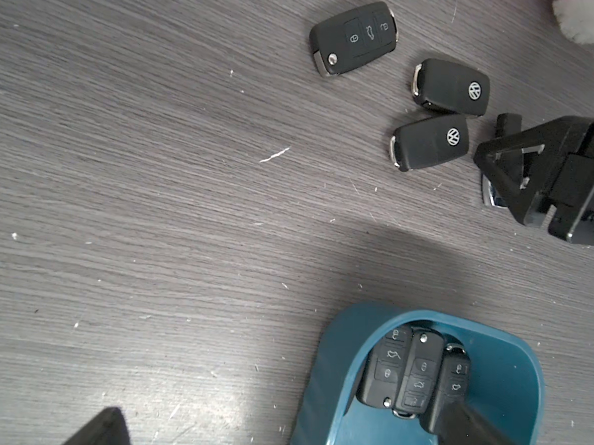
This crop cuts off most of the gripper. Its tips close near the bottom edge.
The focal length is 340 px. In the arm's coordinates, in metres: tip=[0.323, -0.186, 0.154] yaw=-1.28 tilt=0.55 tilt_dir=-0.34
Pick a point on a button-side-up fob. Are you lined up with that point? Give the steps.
Button-side-up fob: at (354, 37)
Where the gripper would land: (209, 311)
Offset right in the image ≈ 0.095 m
Offset up in the image ≈ 0.172 m
Image right, in the arm's axes = (cos(yaw), sin(yaw)) = (cos(-1.28), sin(-1.28)) = (0.287, -0.958)
Image up, in the arm's axes = (-sin(yaw), cos(yaw)) = (0.958, 0.287)
Move = offset right * image right + offset up * image up = 0.095 * (0.287, -0.958) + 0.172 * (0.958, 0.287) = (0.192, -0.042) m
New position = tip + move = (0.323, -0.186) + (0.192, -0.042) = (0.515, -0.228) m
Distance to move = sqrt(0.192^2 + (-0.042)^2) = 0.197 m
Lined up (within 0.02 m)? 0.197 >= 0.02, so no
